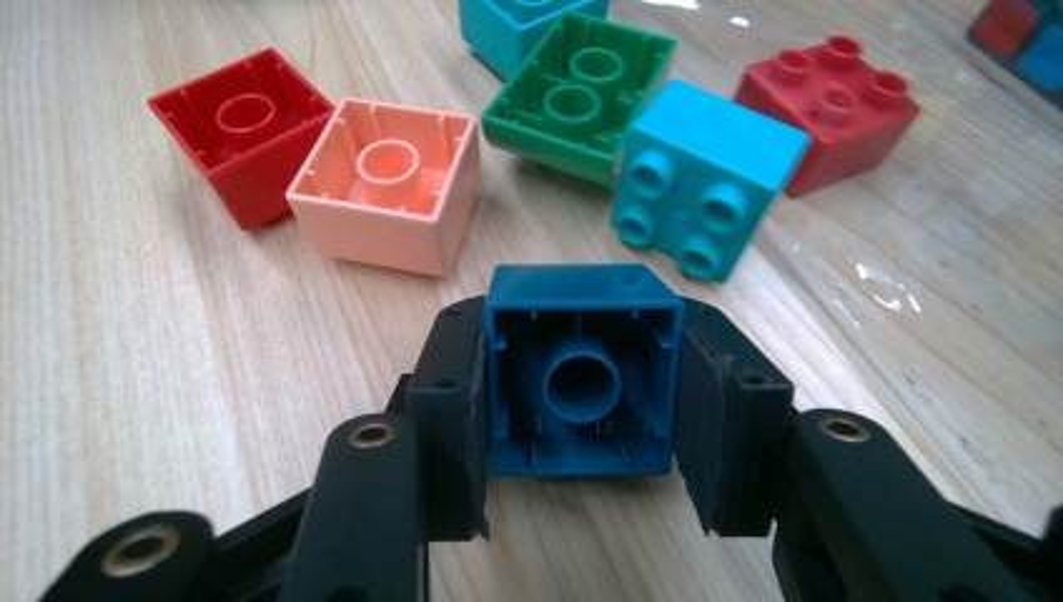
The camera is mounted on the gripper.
2.8 inches of clearance, enough for the light blue brick at (708, 176)? -> Yes.
Distance between the salmon brick at (387, 186) and the light blue brick at (708, 176) please
(in inches) -> About 2.6 inches.
What is the direct line distance between the green brick at (577, 96) and the red brick at (239, 149), in inches? -> About 3.1 inches.
From where this photo was taken, how far away is the salmon brick at (387, 186), in inches? -> About 4.5 inches.
